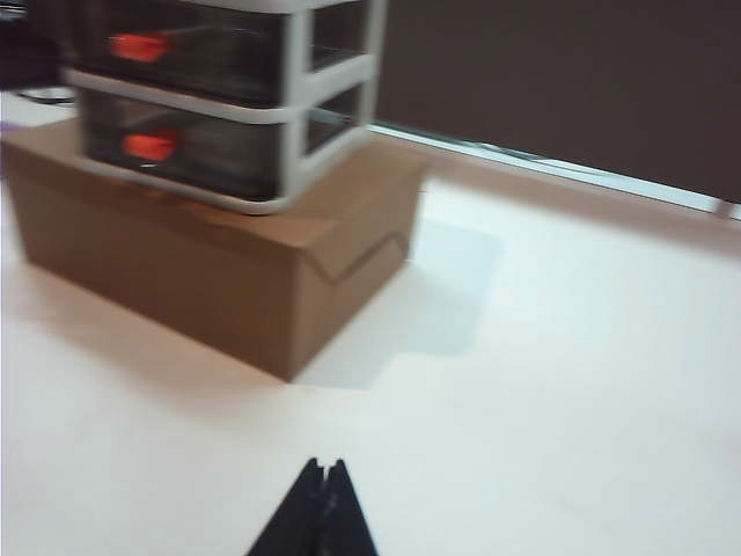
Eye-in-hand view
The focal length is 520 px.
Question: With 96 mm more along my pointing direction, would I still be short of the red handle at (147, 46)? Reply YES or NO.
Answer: YES

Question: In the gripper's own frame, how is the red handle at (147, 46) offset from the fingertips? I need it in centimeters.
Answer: left 10.9 / up 4.2 / forward 21.8

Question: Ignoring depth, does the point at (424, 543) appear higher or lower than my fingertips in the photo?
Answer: lower

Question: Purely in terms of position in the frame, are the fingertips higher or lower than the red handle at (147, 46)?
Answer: lower

